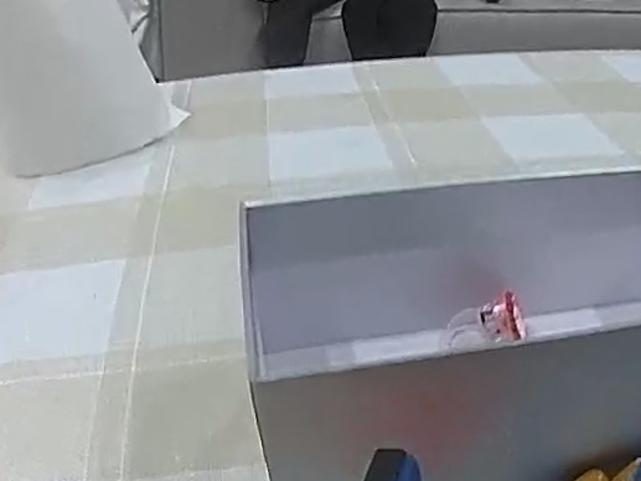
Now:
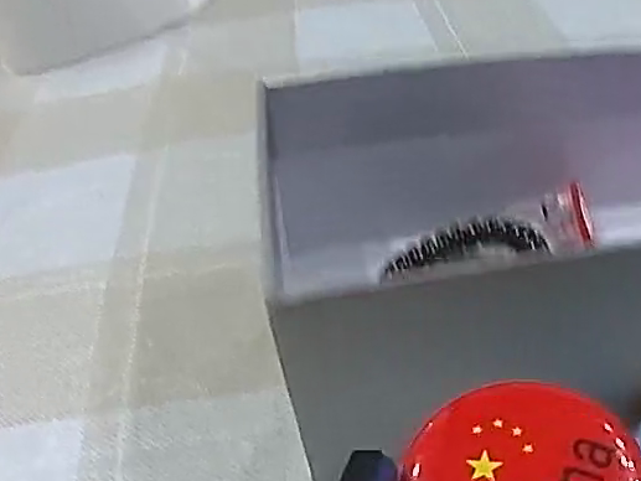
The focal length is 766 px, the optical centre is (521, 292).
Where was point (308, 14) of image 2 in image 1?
[279, 136]
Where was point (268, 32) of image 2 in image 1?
[243, 151]
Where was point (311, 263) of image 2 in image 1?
[283, 358]
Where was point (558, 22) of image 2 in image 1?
[506, 147]
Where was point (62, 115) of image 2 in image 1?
[56, 219]
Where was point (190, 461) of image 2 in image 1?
out of view
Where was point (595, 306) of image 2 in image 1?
[516, 391]
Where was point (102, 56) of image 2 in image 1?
[91, 166]
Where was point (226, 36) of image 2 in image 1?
[205, 154]
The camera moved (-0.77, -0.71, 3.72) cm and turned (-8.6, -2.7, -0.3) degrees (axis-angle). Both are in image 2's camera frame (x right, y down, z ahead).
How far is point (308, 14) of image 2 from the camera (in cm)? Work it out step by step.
In image 1: (279, 136)
Lens distortion: too large to triangulate
Estimated depth ~ 41.3 cm
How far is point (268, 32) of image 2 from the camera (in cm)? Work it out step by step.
In image 1: (243, 151)
Lens distortion: too large to triangulate
Estimated depth ~ 39.0 cm
